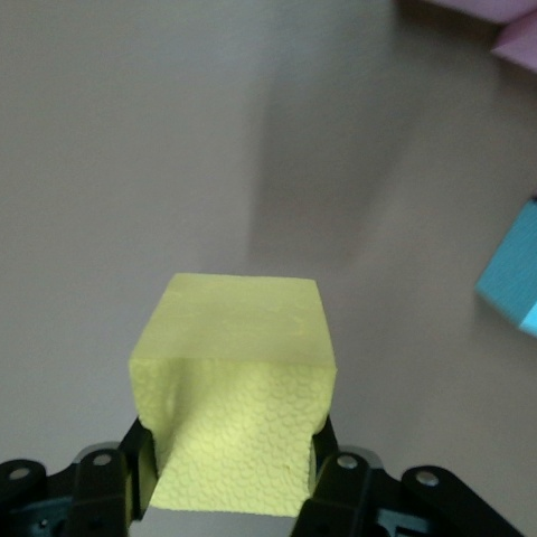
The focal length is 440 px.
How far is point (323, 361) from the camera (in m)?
0.129
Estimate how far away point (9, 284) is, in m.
0.286
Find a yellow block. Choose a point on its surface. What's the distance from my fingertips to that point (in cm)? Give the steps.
Where the fingertips would meet: pixel (235, 437), depth ≈ 16.4 cm
Yellow block: pixel (233, 369), depth ≈ 12.8 cm
Forward = object depth - fingertip depth = 12.8 - 16.4 = -3.6 cm
Right of the fingertips ≈ 0.2 cm
Down from the fingertips ≈ -3.4 cm
Total distance = sqrt(forward^2 + right^2 + down^2) = sqrt((-3.6)^2 + 0.2^2 + (-3.4)^2) = 5.0 cm
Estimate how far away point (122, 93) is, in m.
0.244
